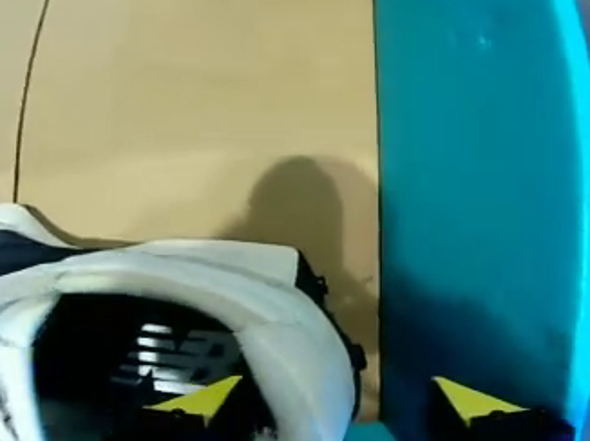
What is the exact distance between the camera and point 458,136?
11.6cm

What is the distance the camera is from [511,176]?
8.9 cm

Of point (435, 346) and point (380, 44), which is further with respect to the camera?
point (380, 44)

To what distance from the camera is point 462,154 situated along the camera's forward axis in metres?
0.11

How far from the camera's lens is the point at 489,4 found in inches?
3.56

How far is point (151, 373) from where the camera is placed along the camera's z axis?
14.2 centimetres

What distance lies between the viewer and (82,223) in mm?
182

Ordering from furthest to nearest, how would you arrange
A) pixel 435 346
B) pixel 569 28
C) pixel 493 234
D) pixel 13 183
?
pixel 13 183 → pixel 435 346 → pixel 493 234 → pixel 569 28

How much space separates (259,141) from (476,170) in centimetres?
11.5

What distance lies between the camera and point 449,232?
125 mm

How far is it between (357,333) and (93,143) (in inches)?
6.92

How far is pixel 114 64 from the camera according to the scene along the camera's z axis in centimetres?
18.5

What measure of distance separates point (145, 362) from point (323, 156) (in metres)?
0.13

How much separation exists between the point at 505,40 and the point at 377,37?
0.393 feet

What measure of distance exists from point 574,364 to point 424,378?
0.283 ft

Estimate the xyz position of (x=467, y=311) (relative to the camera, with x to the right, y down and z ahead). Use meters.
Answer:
(0.055, 0.029, 0.111)

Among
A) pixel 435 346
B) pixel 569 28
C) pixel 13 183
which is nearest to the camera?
pixel 569 28

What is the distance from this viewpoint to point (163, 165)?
0.614 ft

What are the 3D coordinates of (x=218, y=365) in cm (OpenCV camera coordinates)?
(-3.2, 5.8, 14.4)

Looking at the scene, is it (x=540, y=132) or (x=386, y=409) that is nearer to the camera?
(x=540, y=132)

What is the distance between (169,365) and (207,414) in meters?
0.07

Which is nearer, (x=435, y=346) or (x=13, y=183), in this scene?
(x=435, y=346)

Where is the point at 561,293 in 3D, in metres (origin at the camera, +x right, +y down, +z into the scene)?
(0.060, 0.016, 0.069)
